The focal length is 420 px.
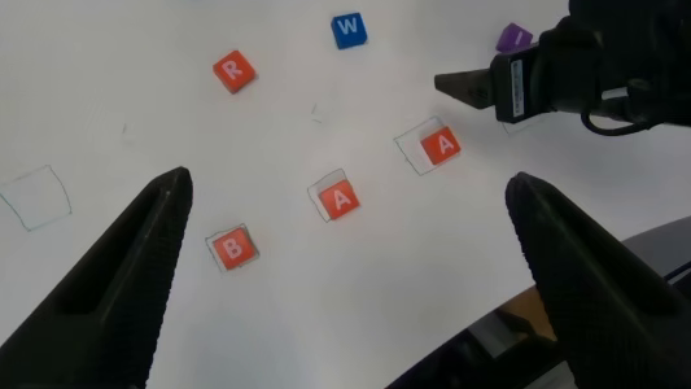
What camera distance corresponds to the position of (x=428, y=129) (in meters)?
0.457

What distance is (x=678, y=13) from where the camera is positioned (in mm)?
204

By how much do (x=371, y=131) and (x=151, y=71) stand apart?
0.747 ft

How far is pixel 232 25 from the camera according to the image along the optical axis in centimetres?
42.1

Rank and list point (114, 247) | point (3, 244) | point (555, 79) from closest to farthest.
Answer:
point (114, 247) < point (555, 79) < point (3, 244)

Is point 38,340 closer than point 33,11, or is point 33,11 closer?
point 38,340

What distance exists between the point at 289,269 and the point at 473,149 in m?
0.237

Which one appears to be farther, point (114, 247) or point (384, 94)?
point (384, 94)

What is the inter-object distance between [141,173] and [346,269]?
21.8 centimetres

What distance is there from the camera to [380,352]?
0.413 metres

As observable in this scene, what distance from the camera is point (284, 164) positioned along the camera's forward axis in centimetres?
41.5

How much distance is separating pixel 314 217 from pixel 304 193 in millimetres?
25

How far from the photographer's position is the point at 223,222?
39.4 cm

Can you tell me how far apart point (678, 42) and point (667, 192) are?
0.387 meters

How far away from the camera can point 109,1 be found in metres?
0.394

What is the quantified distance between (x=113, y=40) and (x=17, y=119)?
115 mm

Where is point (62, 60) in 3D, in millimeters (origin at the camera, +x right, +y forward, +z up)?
(-269, 377, 128)

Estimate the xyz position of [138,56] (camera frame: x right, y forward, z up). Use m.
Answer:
(-0.203, 0.394, 0.135)

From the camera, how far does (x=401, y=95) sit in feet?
1.493

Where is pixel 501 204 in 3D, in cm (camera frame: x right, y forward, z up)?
(16.7, 46.6, -1.1)

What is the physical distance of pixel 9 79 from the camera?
1.194 ft

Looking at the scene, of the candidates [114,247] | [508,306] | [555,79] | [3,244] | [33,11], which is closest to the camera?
[114,247]
